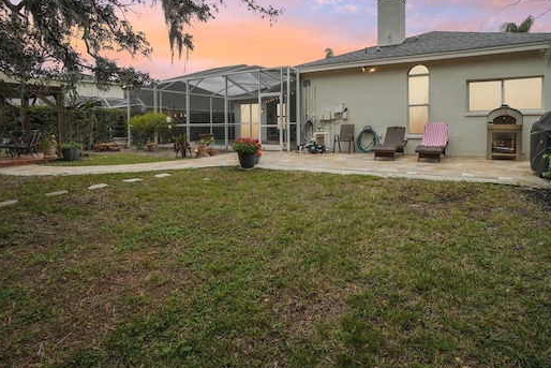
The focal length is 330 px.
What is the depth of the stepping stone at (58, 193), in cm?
508.6
